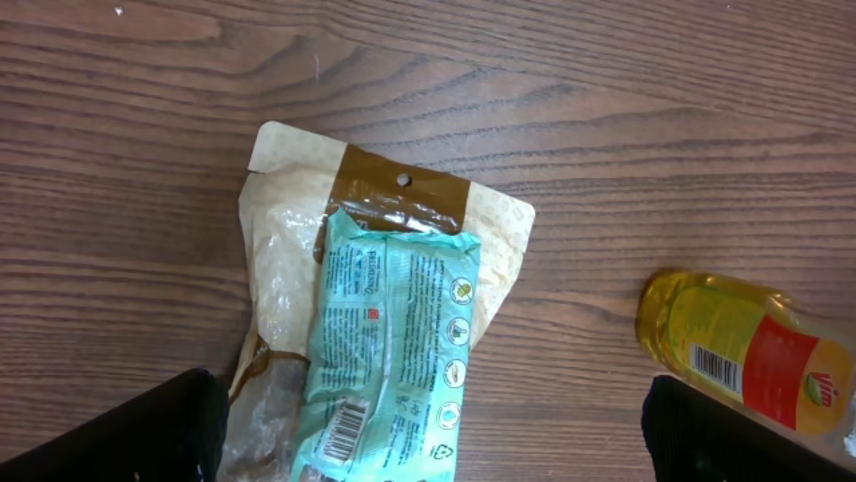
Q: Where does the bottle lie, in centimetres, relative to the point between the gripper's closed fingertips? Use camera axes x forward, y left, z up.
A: 10.5, -15.3, -1.8
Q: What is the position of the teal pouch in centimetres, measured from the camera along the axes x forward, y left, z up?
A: 20.0, 1.7, -4.2
